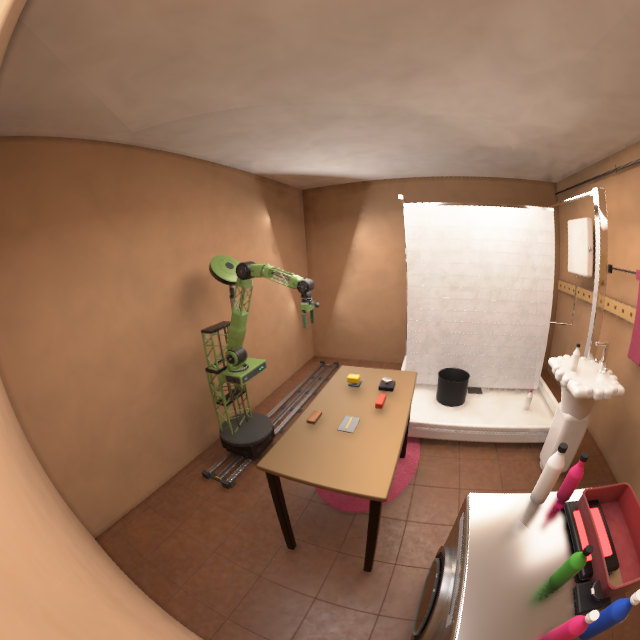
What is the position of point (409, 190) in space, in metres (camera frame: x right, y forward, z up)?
(1.222, 3.369, 1.768)

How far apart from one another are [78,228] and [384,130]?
232.8 cm

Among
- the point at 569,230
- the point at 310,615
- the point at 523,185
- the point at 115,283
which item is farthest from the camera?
the point at 523,185

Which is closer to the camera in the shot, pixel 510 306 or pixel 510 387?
pixel 510 306

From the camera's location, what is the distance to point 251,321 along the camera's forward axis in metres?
3.02

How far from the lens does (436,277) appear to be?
2.58 metres

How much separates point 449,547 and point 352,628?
29.74 inches

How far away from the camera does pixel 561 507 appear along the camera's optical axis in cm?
56.1

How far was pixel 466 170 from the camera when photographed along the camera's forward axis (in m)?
2.74

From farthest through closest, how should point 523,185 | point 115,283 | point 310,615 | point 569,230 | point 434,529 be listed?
point 523,185 > point 569,230 > point 115,283 > point 434,529 > point 310,615

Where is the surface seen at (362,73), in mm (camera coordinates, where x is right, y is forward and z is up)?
(225, 1045, 1304)

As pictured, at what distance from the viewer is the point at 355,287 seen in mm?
4043

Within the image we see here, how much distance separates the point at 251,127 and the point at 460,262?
221.1 cm

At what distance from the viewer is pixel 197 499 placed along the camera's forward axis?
5.582 feet

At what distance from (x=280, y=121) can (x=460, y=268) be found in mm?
2077

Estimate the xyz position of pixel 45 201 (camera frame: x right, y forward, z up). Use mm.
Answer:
(-1619, 946, 699)

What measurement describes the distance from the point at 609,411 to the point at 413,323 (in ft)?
7.57

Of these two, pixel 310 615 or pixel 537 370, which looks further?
pixel 537 370

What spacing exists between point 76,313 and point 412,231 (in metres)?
2.88

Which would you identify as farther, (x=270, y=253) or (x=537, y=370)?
(x=270, y=253)

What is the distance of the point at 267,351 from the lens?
3334 millimetres

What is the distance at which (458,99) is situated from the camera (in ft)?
3.93

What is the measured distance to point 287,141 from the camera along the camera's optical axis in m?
2.01
